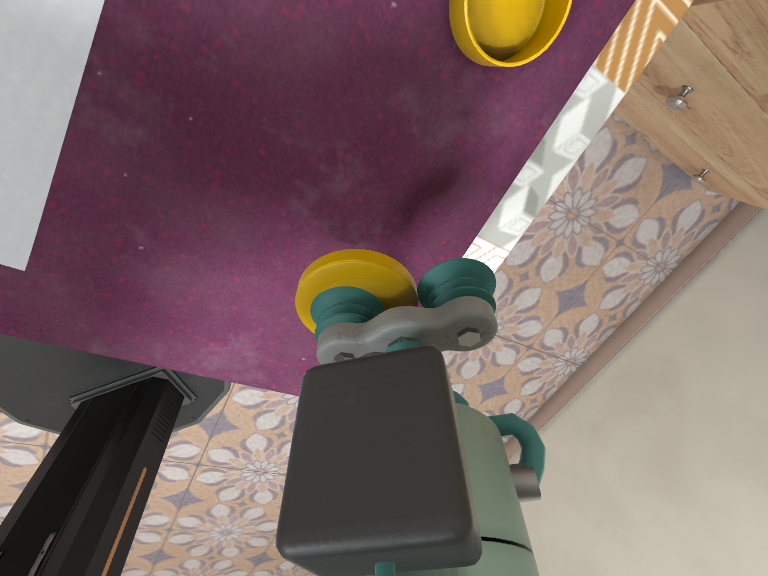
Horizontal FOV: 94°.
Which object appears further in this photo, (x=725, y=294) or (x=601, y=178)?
(x=725, y=294)

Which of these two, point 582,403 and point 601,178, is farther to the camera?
point 582,403

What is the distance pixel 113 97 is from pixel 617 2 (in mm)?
249

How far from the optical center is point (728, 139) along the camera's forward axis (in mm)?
704

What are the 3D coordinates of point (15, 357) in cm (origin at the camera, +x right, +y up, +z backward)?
(-79.6, -15.0, -77.5)

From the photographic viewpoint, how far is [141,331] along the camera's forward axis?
9.02 inches

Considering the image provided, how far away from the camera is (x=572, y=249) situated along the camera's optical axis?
4.013 ft

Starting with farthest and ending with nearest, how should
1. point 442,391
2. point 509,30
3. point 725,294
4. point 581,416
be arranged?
point 581,416
point 725,294
point 509,30
point 442,391

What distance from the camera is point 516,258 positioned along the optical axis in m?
1.199

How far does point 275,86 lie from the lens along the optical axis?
173 millimetres

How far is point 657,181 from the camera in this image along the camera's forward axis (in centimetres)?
114.3

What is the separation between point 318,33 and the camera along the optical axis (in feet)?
0.543

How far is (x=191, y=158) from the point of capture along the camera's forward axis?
0.183 m

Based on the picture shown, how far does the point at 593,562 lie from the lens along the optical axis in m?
1.291

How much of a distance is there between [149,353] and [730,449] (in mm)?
1522

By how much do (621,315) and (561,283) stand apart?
14.63 inches

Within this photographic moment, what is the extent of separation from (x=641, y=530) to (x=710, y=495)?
25.2 centimetres

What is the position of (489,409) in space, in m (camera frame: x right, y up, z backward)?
(0.474, -0.545, -1.612)

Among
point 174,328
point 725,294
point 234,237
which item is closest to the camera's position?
point 234,237

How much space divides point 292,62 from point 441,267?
0.399 feet

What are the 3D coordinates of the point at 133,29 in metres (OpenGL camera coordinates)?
(-0.107, 0.110, -0.153)

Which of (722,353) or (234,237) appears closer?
(234,237)

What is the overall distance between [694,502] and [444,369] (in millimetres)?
1543
